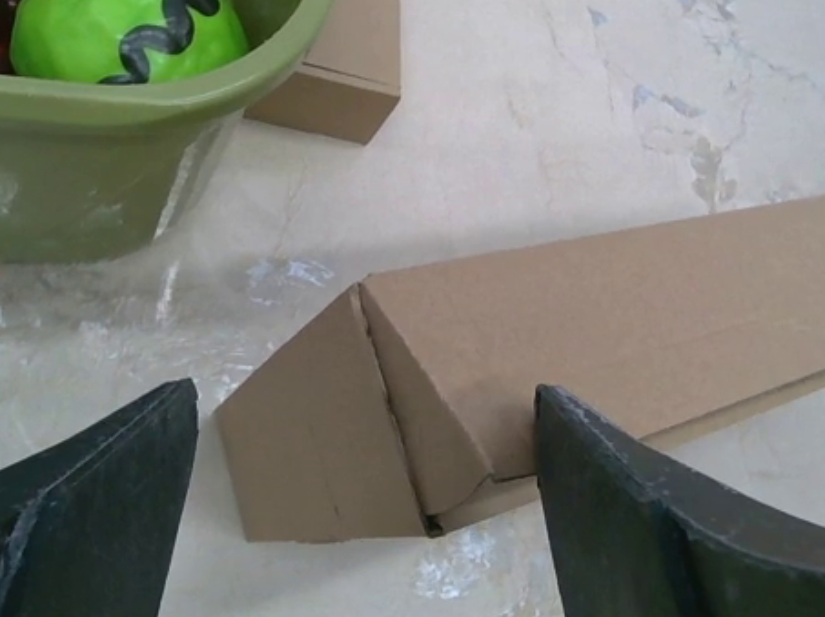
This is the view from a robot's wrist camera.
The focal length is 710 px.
Input: In the direction the gripper is pointing, how far off is the green fruit located at (121, 15) (cm)?
Output: 13.4 cm
Input: Given the gripper's current pointing direction, how far ahead of the fingertips is the paper box located at (383, 424) (cm)?
Output: 1.0 cm
Input: From the jaws, how far left or right is the green fruit located at (121, 15) (cm)?
Output: Left: 8.0 cm
